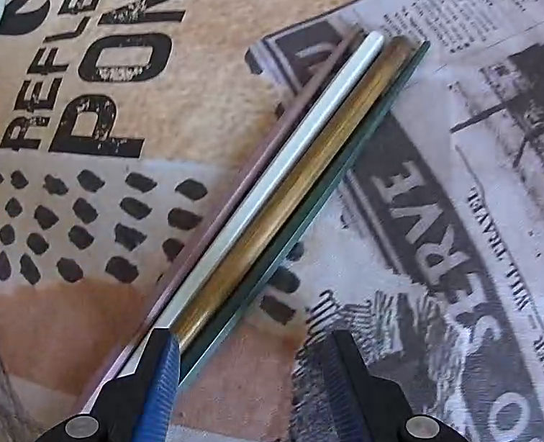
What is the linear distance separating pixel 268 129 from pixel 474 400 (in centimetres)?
11.3

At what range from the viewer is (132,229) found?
0.479ft

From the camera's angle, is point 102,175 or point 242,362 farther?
point 102,175

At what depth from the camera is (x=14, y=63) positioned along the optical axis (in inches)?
7.01

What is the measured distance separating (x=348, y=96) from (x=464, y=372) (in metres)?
0.10

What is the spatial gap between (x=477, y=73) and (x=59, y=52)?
0.18 m

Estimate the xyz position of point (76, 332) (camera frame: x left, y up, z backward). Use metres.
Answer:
(0.066, -0.038, -0.137)

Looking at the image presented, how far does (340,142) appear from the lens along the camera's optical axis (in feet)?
0.47

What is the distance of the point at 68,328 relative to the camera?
0.451ft

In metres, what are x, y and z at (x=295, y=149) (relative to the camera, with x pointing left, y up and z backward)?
(-0.008, 0.023, -0.145)

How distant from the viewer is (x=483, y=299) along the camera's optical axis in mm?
127

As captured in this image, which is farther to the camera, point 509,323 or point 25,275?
point 25,275

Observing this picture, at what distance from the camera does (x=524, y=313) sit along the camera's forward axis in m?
0.12

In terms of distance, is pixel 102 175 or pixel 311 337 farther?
pixel 102 175

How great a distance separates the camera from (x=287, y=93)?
15.6 centimetres

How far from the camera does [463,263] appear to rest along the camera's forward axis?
0.430 feet

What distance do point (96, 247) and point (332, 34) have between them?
120 millimetres

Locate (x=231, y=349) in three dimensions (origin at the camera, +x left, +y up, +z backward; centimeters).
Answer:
(1.2, -3.9, -13.1)

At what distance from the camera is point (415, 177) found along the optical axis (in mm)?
141

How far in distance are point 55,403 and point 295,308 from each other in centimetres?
8.9

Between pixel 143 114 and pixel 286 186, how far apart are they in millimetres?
63
